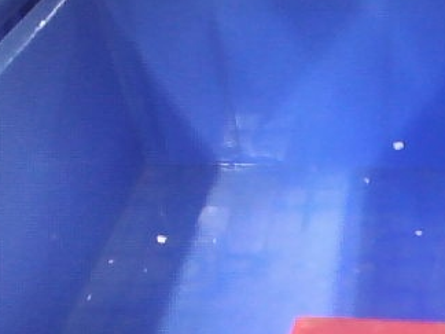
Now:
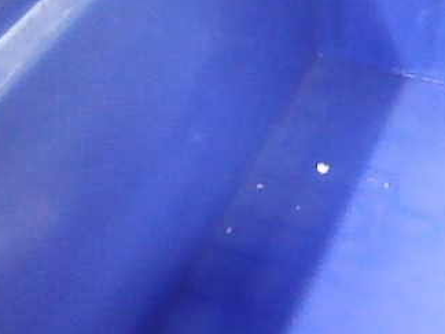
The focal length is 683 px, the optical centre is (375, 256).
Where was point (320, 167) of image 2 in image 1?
[159, 238]
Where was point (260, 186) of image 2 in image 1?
[111, 261]
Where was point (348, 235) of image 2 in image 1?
[189, 281]
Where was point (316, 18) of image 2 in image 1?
[139, 134]
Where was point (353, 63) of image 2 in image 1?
[177, 164]
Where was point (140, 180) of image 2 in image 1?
[8, 253]
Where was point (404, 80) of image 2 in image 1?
[219, 168]
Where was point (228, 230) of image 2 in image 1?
[88, 297]
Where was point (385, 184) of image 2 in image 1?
[213, 240]
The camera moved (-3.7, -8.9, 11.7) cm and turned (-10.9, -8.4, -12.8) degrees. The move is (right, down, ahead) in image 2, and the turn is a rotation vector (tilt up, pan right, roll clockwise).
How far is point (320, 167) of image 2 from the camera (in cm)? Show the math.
Same point in image 1: (159, 238)
Lens distortion: small
Without the rotation = (159, 238) rotated by (10.9, 8.4, 12.8) degrees = (284, 73)
Parallax in y = 73 - 167 = -94 px
Pixels from centre = 73 - 256 = -183 px
Depth = (focal length · move down - pixels from centre · move ahead) / parallax = (683 · (-8.9) - (-183) · 11.7) / (-94) = (-6078.7 - (-2141.1)) / (-94) = -3937.6 / (-94) = 41.9 cm
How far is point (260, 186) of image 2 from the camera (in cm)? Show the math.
Same point in image 1: (111, 261)
Lens distortion: small
Without the rotation = (111, 261) rotated by (10.9, 8.4, 12.8) degrees = (235, 86)
Parallax in y = 86 - 186 = -100 px
Pixels from centre = 86 - 256 = -170 px
Depth = (focal length · move down - pixels from centre · move ahead) / parallax = (683 · (-8.9) - (-170) · 11.7) / (-100) = (-6078.7 - (-1989)) / (-100) = -4089.7 / (-100) = 40.9 cm
